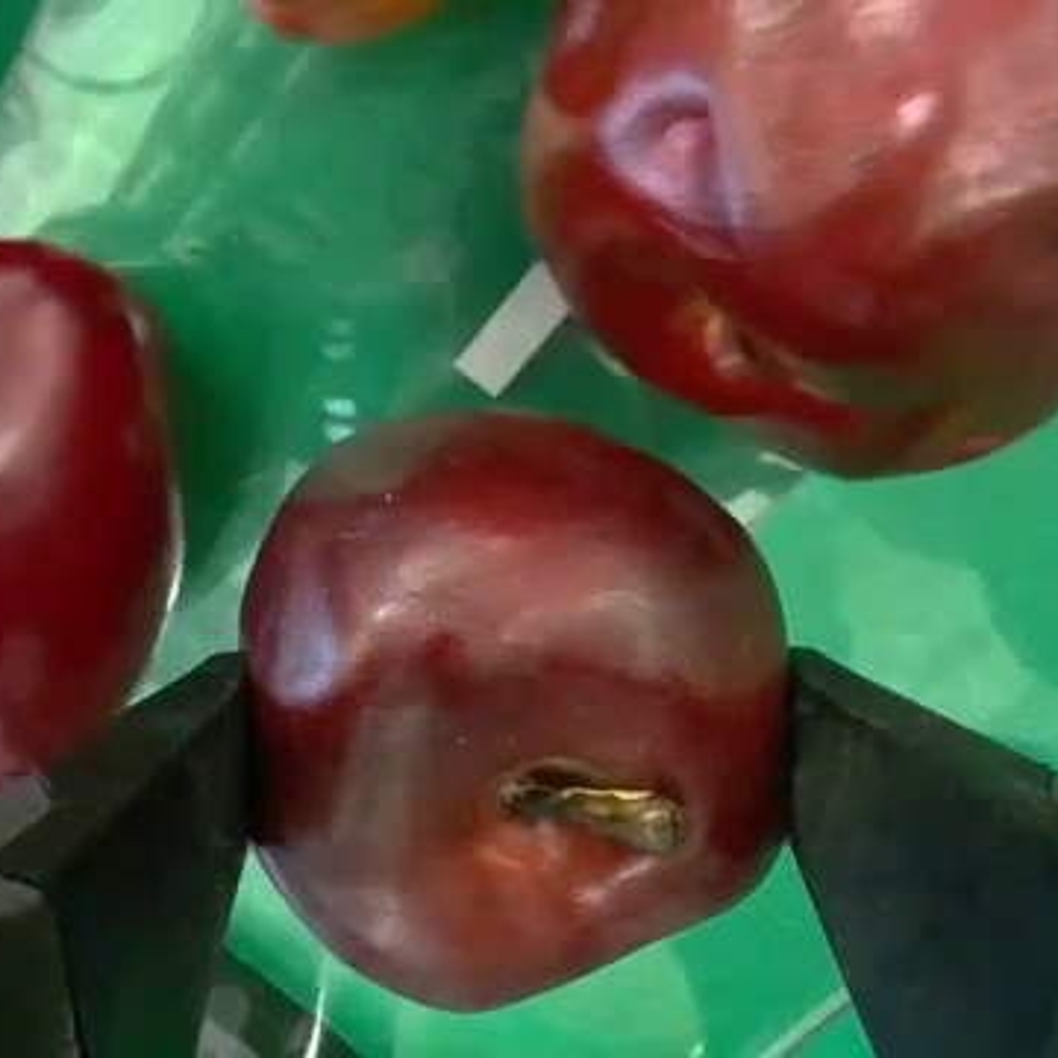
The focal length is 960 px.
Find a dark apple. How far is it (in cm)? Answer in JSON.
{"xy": [515, 633], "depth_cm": 8.5}
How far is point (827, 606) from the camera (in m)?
0.171
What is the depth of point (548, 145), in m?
0.094
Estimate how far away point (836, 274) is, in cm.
7.8
